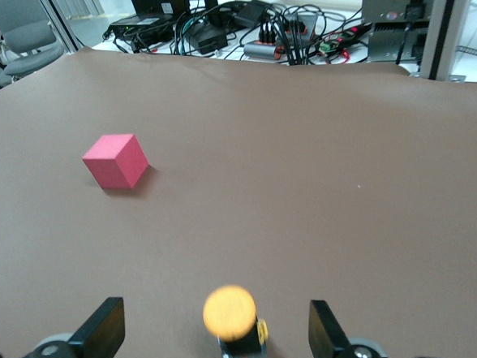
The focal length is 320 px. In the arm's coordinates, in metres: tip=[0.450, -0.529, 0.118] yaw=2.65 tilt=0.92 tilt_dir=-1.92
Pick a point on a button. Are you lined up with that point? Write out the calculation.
Button: pixel (231, 318)
Spot straight below the gripper: below the image
Gap right in the image ≈ -0.003 m
Gap up in the image ≈ 0.023 m
Image right, in the arm's axes = (cos(yaw), sin(yaw)) = (cos(2.65), sin(2.65)) = (-0.882, 0.472)
Image up, in the arm's axes = (-sin(yaw), cos(yaw)) = (-0.472, -0.882)
Move = gap right × image right + gap up × image up = -0.003 × (-0.882, 0.472) + 0.023 × (-0.472, -0.882) = (-0.008, -0.022) m
Goal = tip + move = (0.450, -0.529) + (-0.008, -0.022) = (0.442, -0.551) m
Length of the move = √((-0.008)² + (-0.022)²) = 0.023 m
Lined up (within 0.02 m)? 0.023 ≥ 0.02, so no
